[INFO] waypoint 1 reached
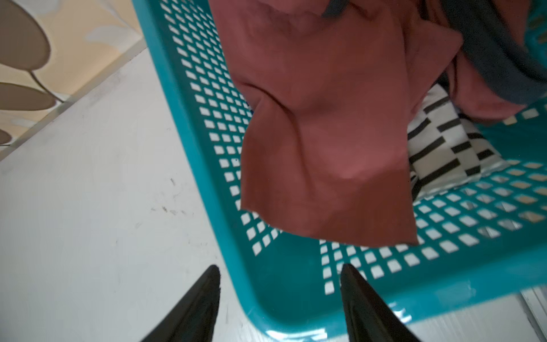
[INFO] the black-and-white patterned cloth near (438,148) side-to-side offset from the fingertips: 0.125 metres to the right
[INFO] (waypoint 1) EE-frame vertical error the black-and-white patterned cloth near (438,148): 0.032 metres up
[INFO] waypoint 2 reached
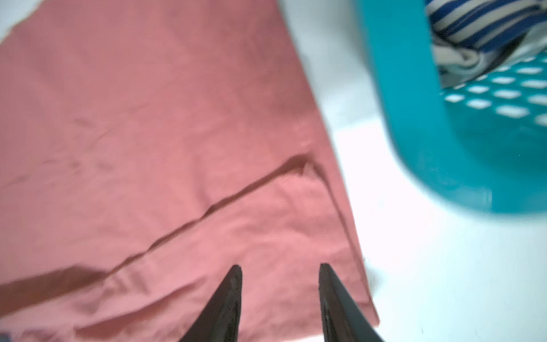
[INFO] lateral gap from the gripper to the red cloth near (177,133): 0.084 metres to the left
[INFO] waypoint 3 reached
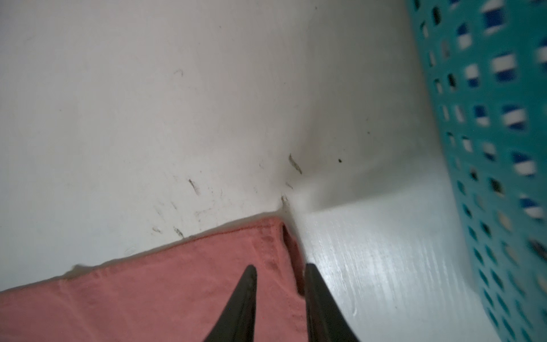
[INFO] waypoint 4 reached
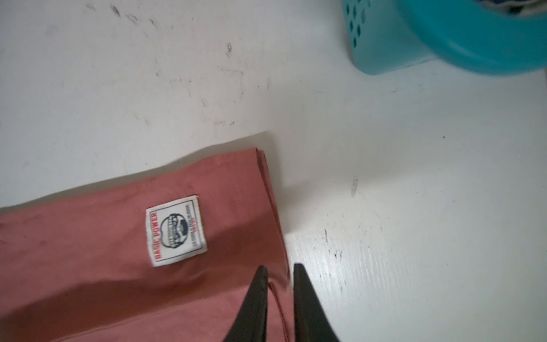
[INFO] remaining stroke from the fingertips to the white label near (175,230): 0.047 metres
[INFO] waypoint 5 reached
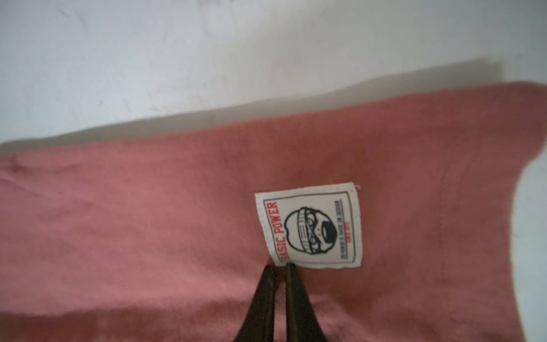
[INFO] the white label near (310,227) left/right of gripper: Right
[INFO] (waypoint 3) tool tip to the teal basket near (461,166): 0.097 metres
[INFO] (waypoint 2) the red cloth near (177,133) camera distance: 0.162 metres
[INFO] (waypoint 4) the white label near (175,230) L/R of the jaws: Left
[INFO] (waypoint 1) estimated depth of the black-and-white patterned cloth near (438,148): 0.148 metres
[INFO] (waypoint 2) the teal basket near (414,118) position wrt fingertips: 0.034 metres to the right; 0.077 metres up; 0.016 metres back
